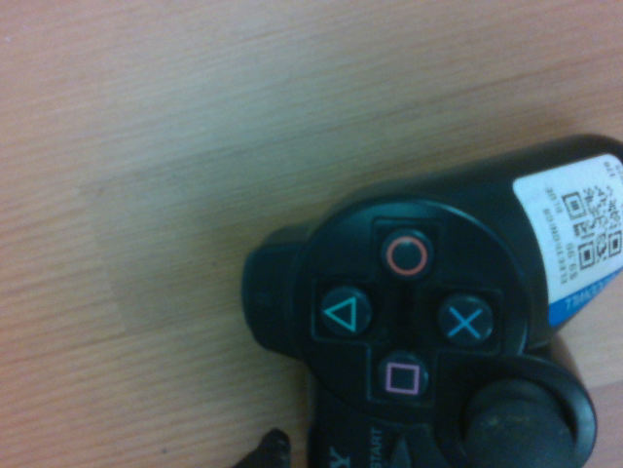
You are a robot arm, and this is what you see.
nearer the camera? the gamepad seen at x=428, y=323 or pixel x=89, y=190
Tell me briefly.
The gamepad seen at x=428, y=323, by the look of it.

